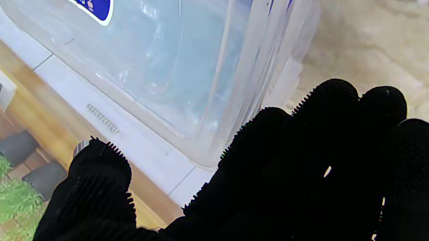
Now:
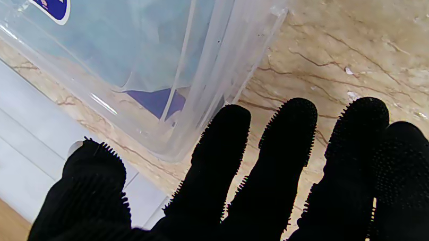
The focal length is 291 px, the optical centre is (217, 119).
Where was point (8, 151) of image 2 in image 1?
[129, 126]
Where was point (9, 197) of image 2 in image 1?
[132, 157]
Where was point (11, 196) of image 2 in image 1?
[134, 157]
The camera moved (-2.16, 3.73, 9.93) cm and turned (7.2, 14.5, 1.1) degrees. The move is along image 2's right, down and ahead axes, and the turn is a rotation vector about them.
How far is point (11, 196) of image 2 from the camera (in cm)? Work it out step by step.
Match in image 1: (134, 157)
Lens distortion: small
With the camera's turn undone = (134, 157) rotated by (-7.2, -14.5, -1.1) degrees = (44, 205)
Parallax in x = 44 - 11 = 33 px
Pixels from centre = 44 - 217 = -173 px
Depth = (focal length × move right - pixels from centre × move ahead) / parallax = (291 × (-2.16) - (-173) × 9.93) / 33 = (-628.56 - (-1717.89)) / 33 = 1089.33 / 33 = 33.0 cm
